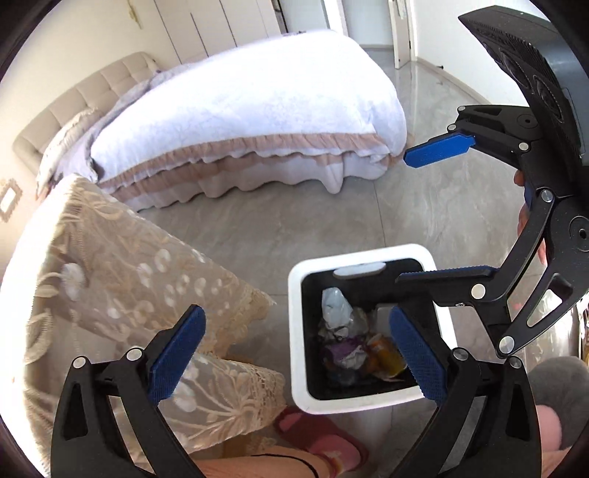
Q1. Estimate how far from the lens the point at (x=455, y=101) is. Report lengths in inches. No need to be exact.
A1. 43 in

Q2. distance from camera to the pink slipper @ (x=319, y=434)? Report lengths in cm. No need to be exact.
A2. 36 cm

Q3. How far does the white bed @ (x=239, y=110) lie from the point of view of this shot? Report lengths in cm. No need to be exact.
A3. 54 cm

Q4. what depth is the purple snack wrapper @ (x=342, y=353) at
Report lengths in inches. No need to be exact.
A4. 14 in

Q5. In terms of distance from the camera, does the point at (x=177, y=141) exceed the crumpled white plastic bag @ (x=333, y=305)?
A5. Yes

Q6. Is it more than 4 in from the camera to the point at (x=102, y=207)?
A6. Yes

